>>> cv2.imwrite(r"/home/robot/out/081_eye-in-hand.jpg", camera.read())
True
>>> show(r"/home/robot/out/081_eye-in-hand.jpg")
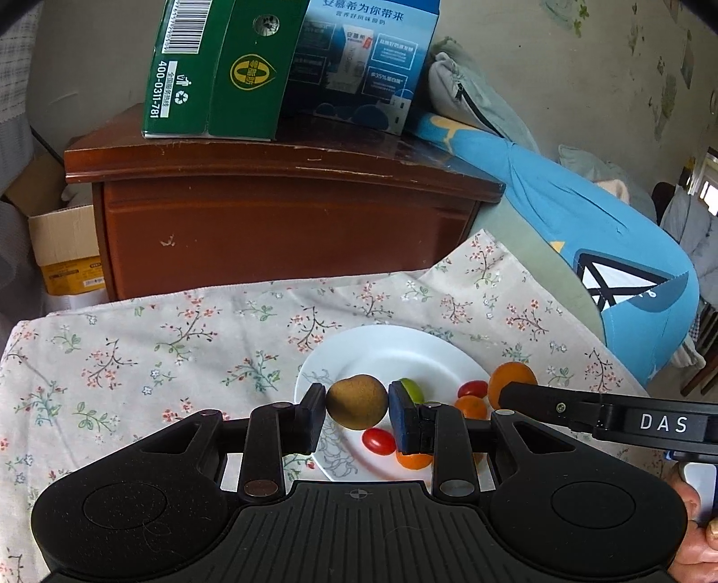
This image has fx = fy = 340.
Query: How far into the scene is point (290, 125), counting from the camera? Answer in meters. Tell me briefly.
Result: Approximately 0.342 metres.
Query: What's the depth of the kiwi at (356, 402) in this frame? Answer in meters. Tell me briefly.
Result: That's 0.139 metres.
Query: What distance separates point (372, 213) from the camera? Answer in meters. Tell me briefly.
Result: 0.356 metres from the camera.
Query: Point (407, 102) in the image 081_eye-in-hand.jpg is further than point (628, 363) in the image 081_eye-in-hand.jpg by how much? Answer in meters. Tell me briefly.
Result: 0.187 metres more distance.
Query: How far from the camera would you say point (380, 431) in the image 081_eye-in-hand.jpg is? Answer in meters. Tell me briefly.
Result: The depth is 0.239 metres.
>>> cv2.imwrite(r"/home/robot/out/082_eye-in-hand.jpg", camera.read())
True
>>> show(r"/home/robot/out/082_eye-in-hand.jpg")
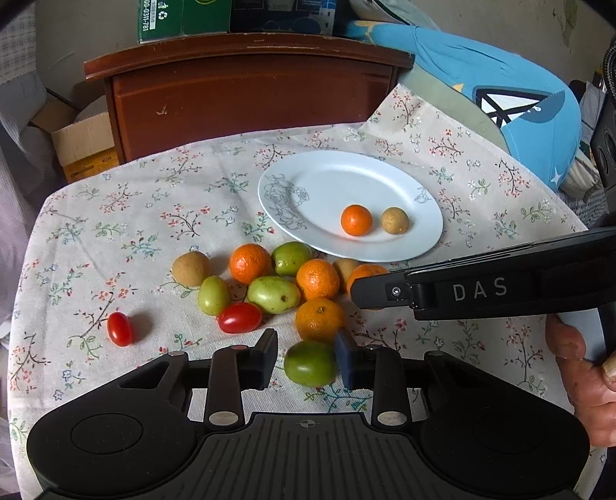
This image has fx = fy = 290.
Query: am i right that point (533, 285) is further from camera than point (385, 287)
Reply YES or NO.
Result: NO.
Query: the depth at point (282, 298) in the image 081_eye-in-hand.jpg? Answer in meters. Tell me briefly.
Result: It's about 0.345 metres away.
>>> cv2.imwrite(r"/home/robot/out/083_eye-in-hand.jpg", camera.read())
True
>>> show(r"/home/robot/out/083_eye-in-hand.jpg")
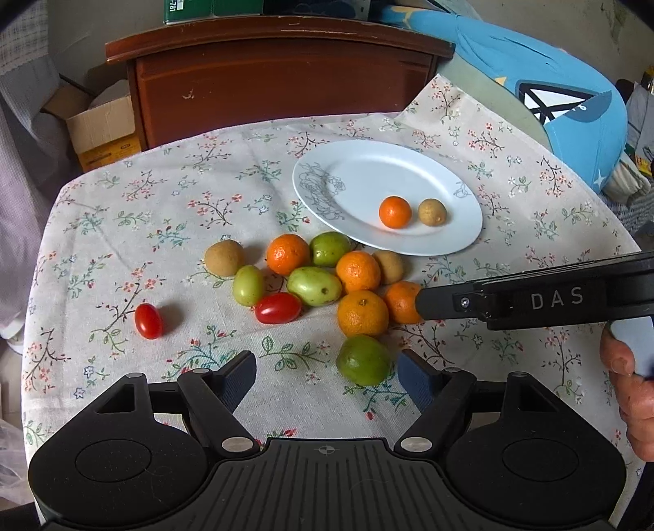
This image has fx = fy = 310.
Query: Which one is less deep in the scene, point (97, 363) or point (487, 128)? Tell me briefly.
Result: Point (97, 363) is nearer.
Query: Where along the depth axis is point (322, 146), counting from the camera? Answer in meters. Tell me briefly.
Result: 0.337 metres from the camera.
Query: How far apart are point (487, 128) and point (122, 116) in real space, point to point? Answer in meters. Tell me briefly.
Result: It comes to 0.556 metres.
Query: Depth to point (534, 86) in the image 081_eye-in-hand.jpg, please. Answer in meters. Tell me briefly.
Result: 0.737 metres or so.
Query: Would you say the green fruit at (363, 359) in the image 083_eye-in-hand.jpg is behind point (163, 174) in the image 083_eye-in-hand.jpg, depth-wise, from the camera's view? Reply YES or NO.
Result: NO.
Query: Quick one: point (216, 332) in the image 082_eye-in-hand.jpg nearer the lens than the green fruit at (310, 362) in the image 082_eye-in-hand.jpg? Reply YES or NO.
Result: NO.
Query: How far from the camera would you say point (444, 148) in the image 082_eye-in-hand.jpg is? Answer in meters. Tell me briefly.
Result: I'd say 0.375 metres.
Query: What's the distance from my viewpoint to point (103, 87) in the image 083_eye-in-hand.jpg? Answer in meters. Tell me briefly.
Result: I'd estimate 0.459 metres.
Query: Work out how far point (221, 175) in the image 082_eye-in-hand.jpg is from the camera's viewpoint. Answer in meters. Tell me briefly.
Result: It's 0.325 metres away.
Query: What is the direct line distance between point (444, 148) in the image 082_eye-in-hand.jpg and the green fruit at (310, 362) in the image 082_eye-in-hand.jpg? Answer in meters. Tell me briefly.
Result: About 0.380 metres apart.
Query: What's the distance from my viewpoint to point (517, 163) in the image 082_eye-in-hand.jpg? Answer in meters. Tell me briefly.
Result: About 0.282 metres from the camera.
